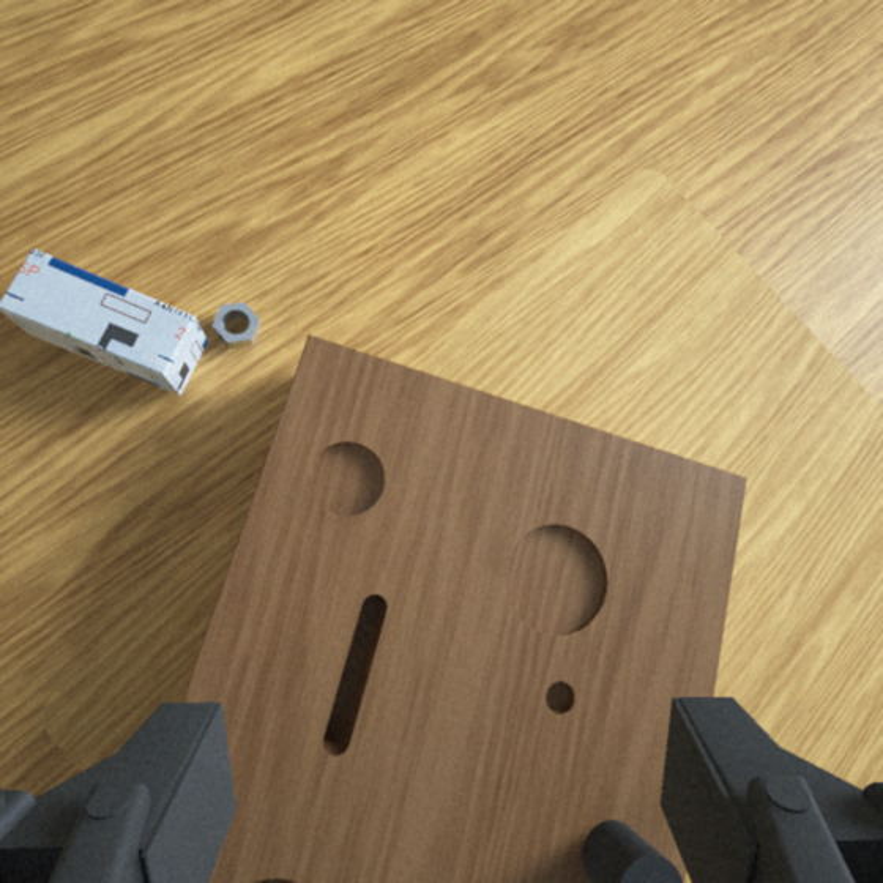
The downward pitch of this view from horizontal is 74°.
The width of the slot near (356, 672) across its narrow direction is 1 centimeter.
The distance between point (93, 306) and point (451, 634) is 17 centimeters.
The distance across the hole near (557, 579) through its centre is 4 centimeters.
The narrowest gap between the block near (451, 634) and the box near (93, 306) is 4 centimeters.
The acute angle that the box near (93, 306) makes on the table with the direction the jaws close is 21°.
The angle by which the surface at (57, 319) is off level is 1°.
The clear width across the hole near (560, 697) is 1 centimeter.
